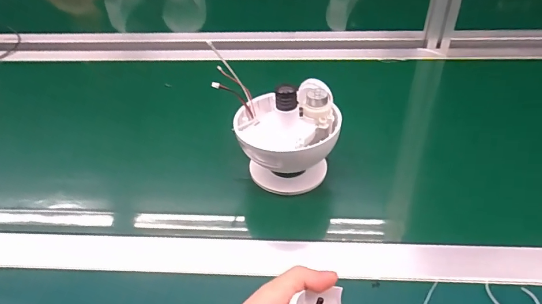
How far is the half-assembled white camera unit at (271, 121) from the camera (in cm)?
45.6
